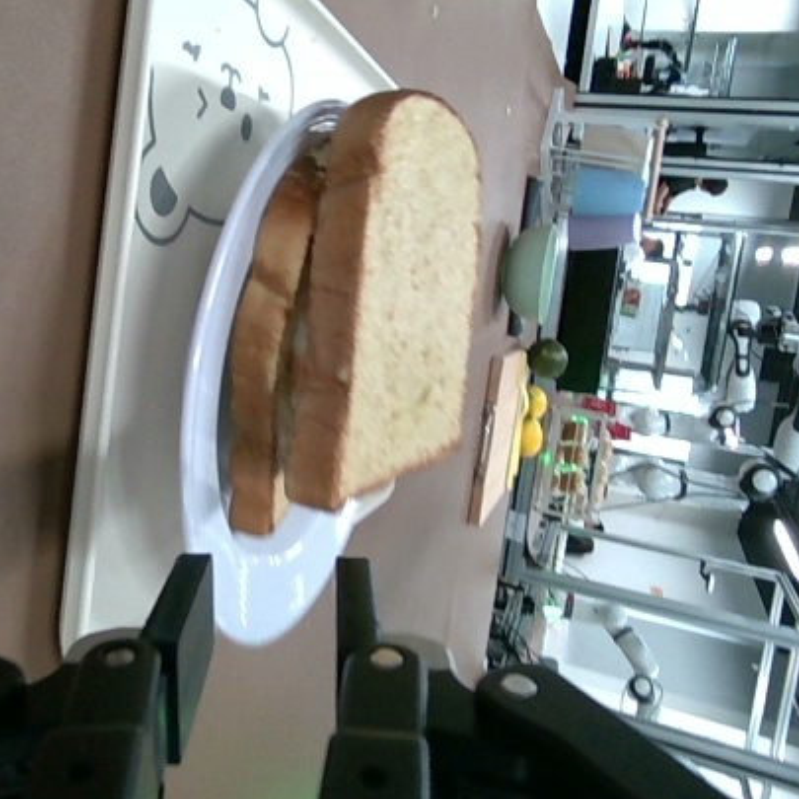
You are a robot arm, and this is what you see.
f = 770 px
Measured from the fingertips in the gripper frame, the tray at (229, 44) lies 0.024 metres left, 0.160 metres up and 0.133 metres forward.
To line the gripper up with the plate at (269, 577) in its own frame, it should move 0.012 metres left and 0.049 metres down.
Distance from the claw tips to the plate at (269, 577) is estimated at 0.154 metres.
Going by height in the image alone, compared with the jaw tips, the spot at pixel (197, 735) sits lower.
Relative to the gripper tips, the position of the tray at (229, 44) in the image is higher.
